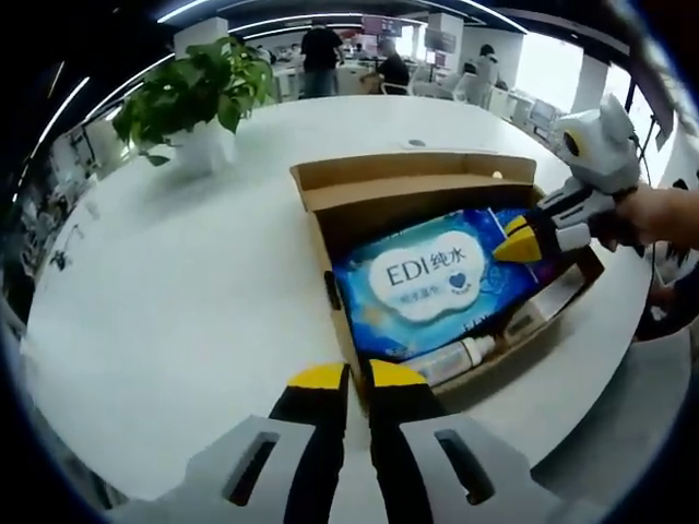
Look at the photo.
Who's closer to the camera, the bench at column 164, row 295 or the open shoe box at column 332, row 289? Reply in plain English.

the open shoe box

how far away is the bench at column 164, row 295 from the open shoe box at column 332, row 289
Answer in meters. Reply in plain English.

approx 0.255 metres

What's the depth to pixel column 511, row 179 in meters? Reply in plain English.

The depth is 0.275 metres.

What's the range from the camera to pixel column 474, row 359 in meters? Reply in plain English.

Pixel column 474, row 359 sits about 0.163 metres away.

